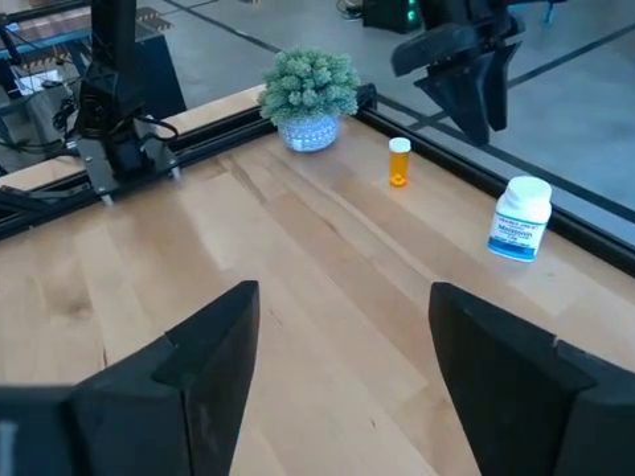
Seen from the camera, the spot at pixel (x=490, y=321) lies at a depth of 8 centimetres.
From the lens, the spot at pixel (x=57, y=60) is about 310 centimetres away.
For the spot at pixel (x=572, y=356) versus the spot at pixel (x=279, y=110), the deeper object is the spot at pixel (x=279, y=110).
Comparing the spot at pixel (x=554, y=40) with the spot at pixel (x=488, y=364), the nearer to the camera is the spot at pixel (x=488, y=364).
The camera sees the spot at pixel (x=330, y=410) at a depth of 36 centimetres.
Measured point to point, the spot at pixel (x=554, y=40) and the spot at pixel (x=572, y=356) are 375 centimetres apart.
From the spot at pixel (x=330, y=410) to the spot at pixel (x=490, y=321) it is 30 centimetres.
